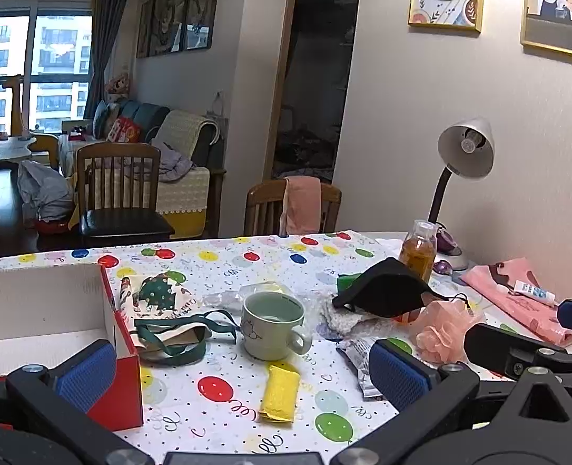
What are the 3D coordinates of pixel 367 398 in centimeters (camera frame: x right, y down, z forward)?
(11.4, 21.9, 48.7)

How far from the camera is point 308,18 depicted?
3739 millimetres

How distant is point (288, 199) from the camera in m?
1.488

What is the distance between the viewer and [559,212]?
0.879m

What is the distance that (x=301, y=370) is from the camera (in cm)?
52.4

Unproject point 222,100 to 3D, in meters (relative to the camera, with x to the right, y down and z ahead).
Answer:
(-0.395, -0.843, 2.405)

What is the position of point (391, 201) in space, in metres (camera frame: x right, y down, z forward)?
(0.381, -0.114, 1.384)

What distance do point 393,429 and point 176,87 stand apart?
3338mm

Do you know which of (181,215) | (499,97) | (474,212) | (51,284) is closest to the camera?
(51,284)

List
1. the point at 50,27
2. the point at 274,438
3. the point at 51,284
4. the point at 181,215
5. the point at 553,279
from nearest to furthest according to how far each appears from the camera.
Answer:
the point at 274,438, the point at 51,284, the point at 553,279, the point at 181,215, the point at 50,27

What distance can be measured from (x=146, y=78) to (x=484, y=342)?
4.205m

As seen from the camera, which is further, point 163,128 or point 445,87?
point 163,128

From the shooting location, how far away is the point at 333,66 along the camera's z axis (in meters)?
3.761

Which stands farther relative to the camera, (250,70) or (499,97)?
(250,70)

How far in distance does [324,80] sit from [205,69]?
172.5cm

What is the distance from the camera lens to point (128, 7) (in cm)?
394.2

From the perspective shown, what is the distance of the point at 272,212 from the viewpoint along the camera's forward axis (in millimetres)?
1477

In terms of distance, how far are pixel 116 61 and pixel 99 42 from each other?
13.11 inches

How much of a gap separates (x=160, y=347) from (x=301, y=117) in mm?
4126

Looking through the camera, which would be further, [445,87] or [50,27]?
[50,27]

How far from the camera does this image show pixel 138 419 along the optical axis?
367 millimetres

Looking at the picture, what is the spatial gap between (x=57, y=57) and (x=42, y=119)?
2.646 feet

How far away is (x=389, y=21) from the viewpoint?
1280 millimetres
